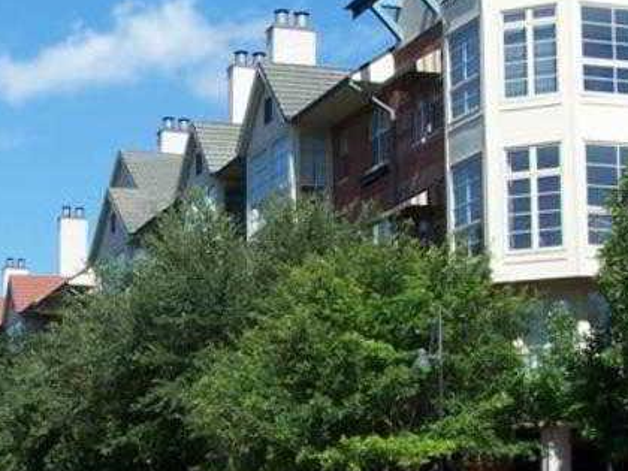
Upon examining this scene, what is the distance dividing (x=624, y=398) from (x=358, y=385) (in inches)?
198

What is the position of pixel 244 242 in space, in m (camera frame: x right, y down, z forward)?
(-1.71, 0.18, 38.69)

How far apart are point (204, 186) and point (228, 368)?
24366 mm

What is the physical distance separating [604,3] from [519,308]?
339 inches

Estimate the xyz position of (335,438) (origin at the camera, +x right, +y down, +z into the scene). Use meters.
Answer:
(0.43, 4.00, 31.04)

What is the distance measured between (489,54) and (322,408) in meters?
11.3

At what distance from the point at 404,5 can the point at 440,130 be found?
6097mm

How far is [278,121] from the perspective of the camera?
4889 cm

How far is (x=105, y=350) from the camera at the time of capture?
3790 cm

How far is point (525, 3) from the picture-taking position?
37573 mm

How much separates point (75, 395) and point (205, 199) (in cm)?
612

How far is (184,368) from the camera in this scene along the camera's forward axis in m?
36.5

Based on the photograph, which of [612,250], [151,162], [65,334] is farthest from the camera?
[151,162]

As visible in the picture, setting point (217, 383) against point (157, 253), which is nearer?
point (217, 383)

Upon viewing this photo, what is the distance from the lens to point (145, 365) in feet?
120

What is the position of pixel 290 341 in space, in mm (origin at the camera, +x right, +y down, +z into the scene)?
(-460, 2106, 31288)

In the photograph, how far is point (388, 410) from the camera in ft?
102

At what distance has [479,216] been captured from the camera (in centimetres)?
3774

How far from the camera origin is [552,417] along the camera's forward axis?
3110cm

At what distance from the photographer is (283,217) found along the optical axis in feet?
125

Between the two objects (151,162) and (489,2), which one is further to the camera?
(151,162)

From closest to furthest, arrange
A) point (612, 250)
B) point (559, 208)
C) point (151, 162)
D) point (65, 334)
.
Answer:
point (612, 250) → point (559, 208) → point (65, 334) → point (151, 162)
